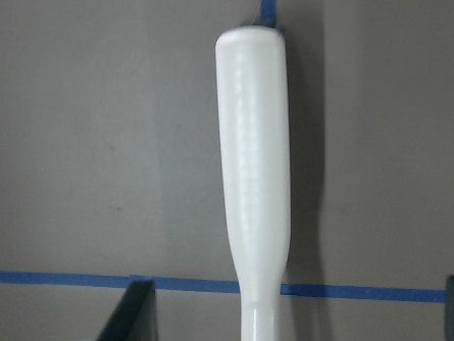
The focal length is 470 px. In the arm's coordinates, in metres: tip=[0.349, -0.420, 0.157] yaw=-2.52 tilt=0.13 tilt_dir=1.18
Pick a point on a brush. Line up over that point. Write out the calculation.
Brush: at (254, 167)
Where the gripper would land: (308, 165)
Offset right in the image ≈ -0.029 m
Offset up in the image ≈ 0.013 m
Image right, in the arm's axes = (cos(yaw), sin(yaw)) = (cos(-2.52), sin(-2.52)) = (-0.813, -0.582)
Image up, in the arm's axes = (-sin(yaw), cos(yaw)) = (0.582, -0.813)
Move = offset right * image right + offset up * image up = -0.029 * (-0.813, -0.582) + 0.013 * (0.582, -0.813) = (0.031, 0.006) m
Goal = tip + move = (0.349, -0.420) + (0.031, 0.006) = (0.380, -0.414) m
Length of the move = sqrt(0.031^2 + 0.006^2) = 0.032 m
Lined up before the move (within 0.02 m)? 0.032 >= 0.02, so no
